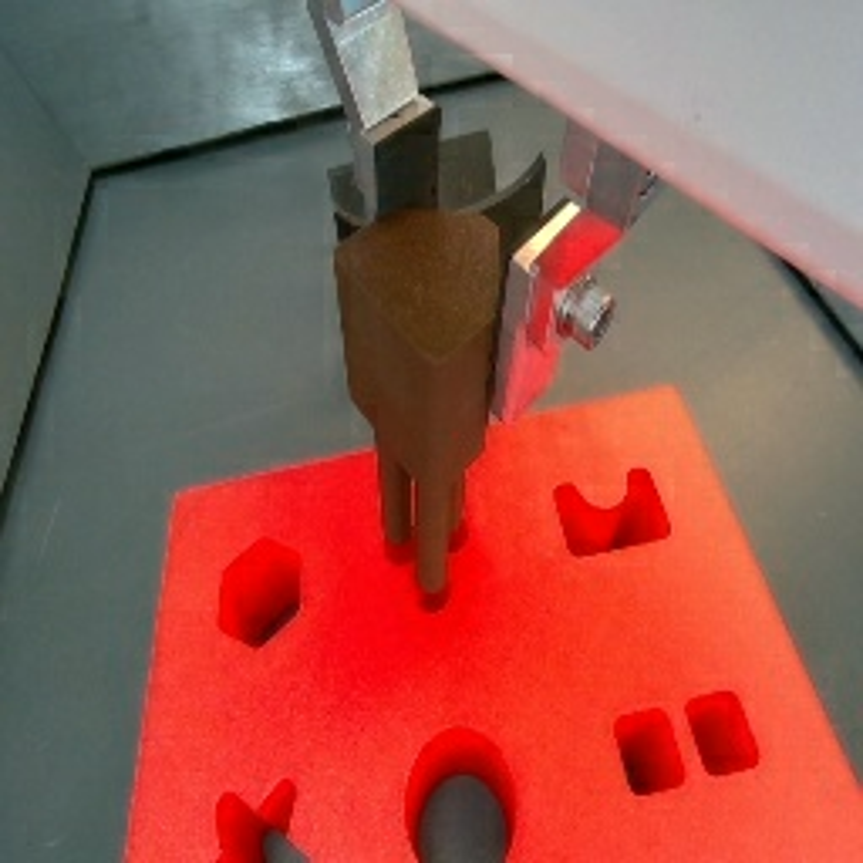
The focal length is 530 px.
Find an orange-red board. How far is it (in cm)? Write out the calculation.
Position in the image: (628, 682)
Edge pixels: (160, 625), (783, 625)
Size in the image = 783 - 160 = 623 px
True size: about 23.1 cm
Depth = focal length * true size / size in the image = 530 * 23.1 / 623 = 19.7 cm
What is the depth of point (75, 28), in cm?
44.4
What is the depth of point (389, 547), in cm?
21.2
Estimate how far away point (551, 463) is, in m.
0.226
